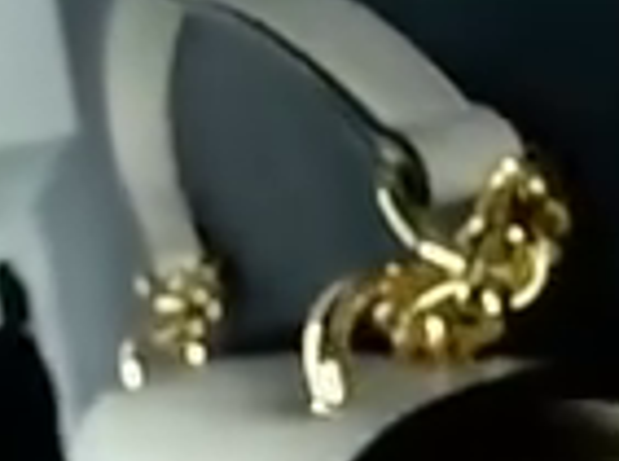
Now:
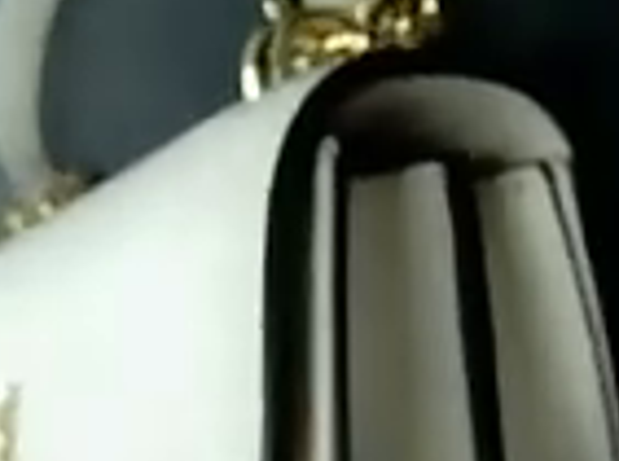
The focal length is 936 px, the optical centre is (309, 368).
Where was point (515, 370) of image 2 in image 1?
moved
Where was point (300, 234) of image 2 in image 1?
moved
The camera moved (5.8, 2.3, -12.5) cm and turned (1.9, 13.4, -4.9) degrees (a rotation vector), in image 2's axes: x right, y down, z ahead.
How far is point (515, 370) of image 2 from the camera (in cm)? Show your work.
Same point in image 1: it moved, so can't triangulate
Estimated depth ≈ 12.9 cm
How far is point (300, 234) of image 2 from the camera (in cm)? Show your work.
Same point in image 1: it moved, so can't triangulate
Estimated depth ≈ 11.9 cm
